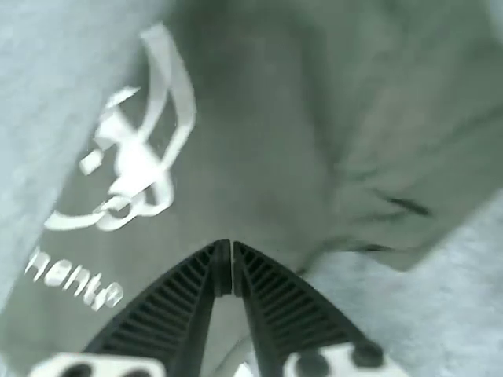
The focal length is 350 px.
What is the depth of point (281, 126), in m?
0.207
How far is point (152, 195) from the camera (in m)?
0.224
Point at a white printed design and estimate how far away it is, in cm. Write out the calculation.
Position in the image: (133, 164)
Edge pixels: (99, 123), (174, 161)
Span in pixels = sqrt((174 - 99)^2 + (161 - 123)^2) = 84 px
Real span: about 5.2 cm
Distance = focal length * real span / span in pixels = 350 * 5.2 / 84 = 21.7 cm
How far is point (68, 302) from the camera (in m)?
0.248
